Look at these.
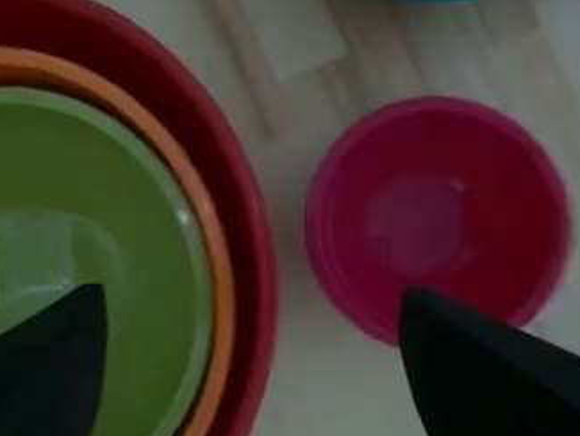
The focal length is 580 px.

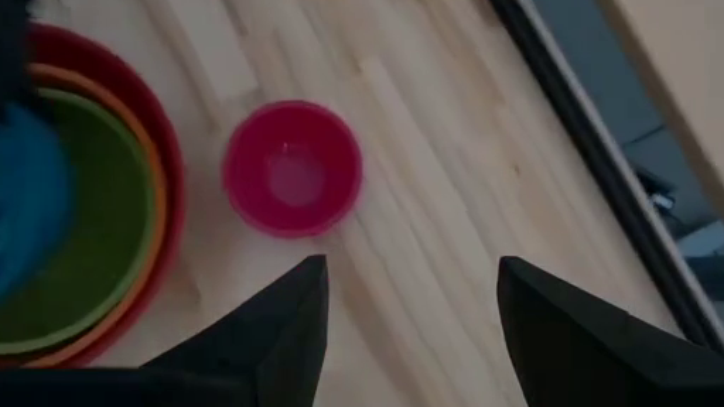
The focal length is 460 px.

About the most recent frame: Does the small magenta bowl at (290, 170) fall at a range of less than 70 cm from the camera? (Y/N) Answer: Y
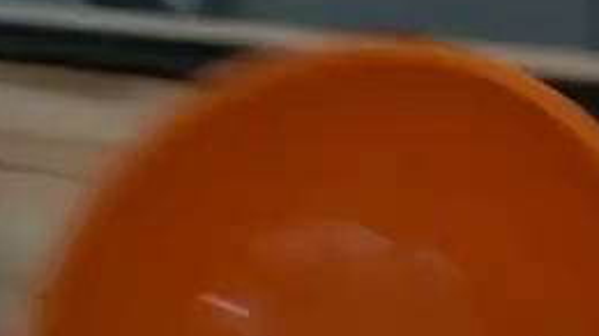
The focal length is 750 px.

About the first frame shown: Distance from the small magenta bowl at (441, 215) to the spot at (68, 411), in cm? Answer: 26.9 cm
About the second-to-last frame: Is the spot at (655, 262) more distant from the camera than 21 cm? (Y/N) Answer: Y
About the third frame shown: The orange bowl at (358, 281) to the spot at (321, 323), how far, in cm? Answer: 2.4 cm
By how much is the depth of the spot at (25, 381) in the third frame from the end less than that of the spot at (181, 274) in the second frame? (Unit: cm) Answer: 35.2 cm
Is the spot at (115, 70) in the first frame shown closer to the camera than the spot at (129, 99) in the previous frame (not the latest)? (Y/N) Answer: Y
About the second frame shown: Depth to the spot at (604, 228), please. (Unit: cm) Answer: 44.4 cm
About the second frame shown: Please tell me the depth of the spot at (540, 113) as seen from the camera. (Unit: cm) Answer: 46.0 cm
